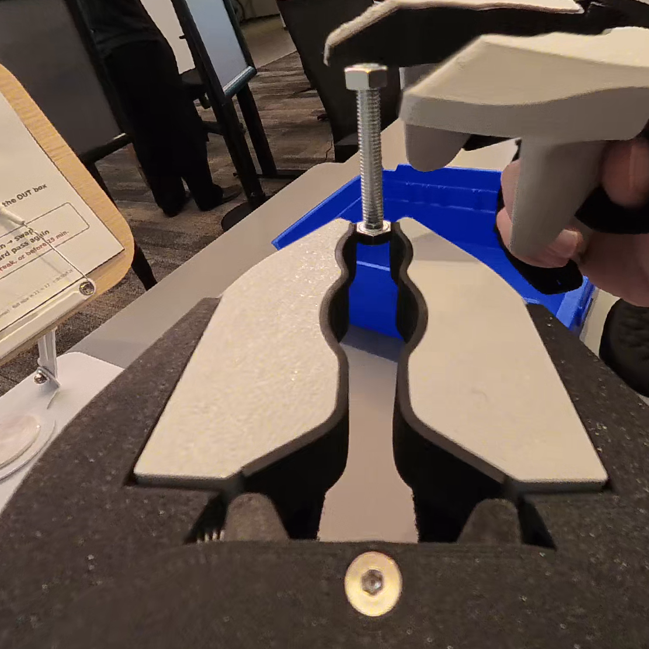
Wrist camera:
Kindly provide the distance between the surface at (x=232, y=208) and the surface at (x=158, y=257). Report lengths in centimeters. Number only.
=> 49.7
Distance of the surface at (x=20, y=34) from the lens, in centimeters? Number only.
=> 77.8
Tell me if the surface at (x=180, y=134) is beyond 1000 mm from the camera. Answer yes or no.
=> Yes
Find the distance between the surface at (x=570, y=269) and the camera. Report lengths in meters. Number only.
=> 0.177
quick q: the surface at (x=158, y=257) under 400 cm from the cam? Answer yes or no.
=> Yes
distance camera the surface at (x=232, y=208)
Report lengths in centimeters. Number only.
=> 263.7
